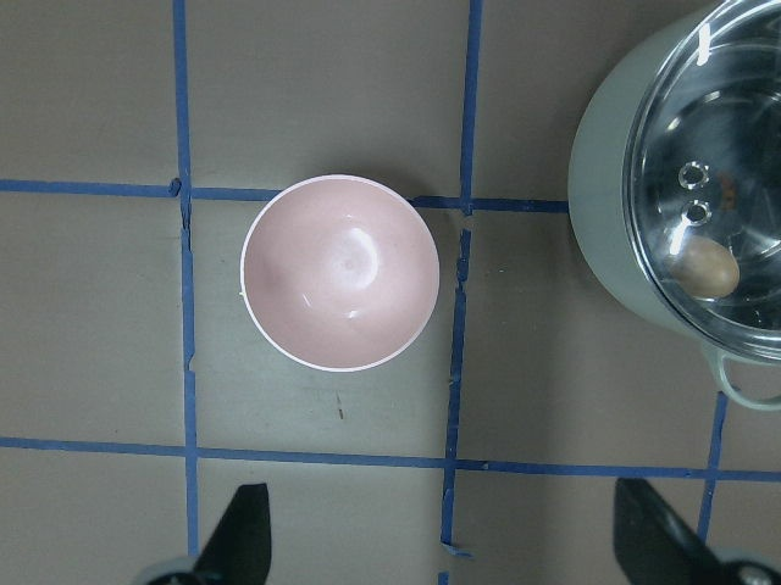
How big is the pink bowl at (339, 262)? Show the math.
True span ≈ 14.9 cm
Edges: (241, 273), (438, 273)
Apparent span = 438 − 241 = 197 px
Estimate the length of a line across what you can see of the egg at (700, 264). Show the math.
True span ≈ 4.7 cm
Edges: (682, 246), (729, 293)
Apparent span = √((729 − 682)² + (293 − 246)²) = 66 px
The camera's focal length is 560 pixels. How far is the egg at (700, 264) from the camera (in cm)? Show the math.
Distance = focal length × true span ÷ apparent span = 560 × 4.7 ÷ 66 = 39.9 cm
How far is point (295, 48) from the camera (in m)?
0.458
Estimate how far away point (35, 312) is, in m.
0.503
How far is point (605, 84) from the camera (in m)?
0.421
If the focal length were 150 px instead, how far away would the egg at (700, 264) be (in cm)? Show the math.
Distance = focal length × true span ÷ apparent span = 150 × 4.7 ÷ 66 = 10.7 cm
